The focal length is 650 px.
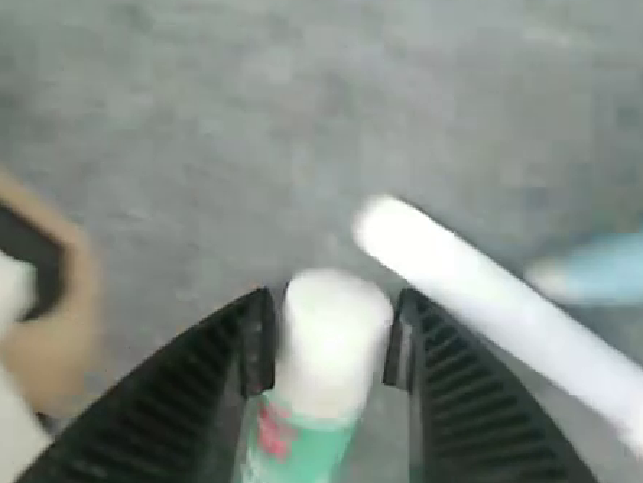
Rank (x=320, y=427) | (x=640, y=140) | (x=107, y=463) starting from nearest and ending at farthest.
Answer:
(x=107, y=463)
(x=640, y=140)
(x=320, y=427)

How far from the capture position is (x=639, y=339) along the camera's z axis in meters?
0.129

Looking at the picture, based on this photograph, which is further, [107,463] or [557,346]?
[557,346]

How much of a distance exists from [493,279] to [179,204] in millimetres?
61

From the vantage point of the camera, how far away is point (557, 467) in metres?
0.088

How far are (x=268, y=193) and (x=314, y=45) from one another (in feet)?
0.096

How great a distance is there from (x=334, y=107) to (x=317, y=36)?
0.041 feet

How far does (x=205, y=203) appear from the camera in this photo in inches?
4.93

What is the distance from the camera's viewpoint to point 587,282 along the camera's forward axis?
0.387ft

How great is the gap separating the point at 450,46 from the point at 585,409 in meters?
0.083

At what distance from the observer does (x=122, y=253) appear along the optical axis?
0.134 meters

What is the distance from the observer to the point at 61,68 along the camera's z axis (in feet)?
0.377

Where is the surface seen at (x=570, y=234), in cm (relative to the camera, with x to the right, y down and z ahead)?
(4.5, -0.1, 11.9)

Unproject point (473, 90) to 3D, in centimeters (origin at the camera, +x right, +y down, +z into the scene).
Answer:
(2.5, -2.5, 10.8)

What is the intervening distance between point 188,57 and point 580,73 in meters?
0.065

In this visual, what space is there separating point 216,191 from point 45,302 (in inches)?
1.93

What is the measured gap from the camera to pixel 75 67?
0.376 ft

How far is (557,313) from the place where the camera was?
12.5cm

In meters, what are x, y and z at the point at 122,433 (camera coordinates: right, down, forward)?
(-0.028, 0.027, 0.093)

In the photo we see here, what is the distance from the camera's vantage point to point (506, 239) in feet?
0.397

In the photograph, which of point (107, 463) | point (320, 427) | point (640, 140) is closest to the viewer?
point (107, 463)

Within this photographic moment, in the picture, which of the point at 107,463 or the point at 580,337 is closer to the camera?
the point at 107,463

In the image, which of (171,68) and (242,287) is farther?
(242,287)
